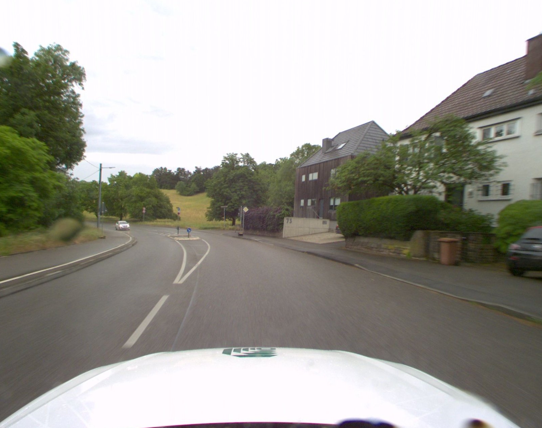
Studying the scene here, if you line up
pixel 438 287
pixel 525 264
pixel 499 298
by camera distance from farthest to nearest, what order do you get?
pixel 525 264
pixel 438 287
pixel 499 298

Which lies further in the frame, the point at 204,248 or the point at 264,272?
the point at 204,248

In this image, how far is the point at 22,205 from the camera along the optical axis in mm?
15725

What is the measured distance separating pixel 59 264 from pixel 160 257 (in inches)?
198

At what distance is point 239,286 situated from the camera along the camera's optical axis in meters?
7.96

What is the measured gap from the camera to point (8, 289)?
6.56 m

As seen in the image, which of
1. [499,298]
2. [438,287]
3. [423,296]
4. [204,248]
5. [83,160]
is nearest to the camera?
[499,298]

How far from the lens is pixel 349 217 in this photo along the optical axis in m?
17.8

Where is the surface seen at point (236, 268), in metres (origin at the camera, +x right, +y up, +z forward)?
(-1.29, -1.92, 11.45)

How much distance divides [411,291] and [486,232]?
23.4 feet

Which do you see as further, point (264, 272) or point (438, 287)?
point (264, 272)

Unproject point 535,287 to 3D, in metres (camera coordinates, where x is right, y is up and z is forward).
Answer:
(5.76, -1.61, 7.66)

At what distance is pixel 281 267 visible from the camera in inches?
462

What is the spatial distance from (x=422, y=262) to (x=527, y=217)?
3.93 meters

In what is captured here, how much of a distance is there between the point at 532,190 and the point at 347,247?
8.54 meters

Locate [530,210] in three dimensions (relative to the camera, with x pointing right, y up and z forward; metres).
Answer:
(9.05, 0.11, 12.34)

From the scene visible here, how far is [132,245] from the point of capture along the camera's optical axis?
2165 cm

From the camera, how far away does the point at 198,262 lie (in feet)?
43.1

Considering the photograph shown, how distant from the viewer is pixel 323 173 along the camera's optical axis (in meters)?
34.6

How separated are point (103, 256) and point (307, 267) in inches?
348

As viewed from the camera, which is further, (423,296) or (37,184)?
(37,184)

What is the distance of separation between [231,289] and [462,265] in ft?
28.4

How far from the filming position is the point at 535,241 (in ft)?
29.8
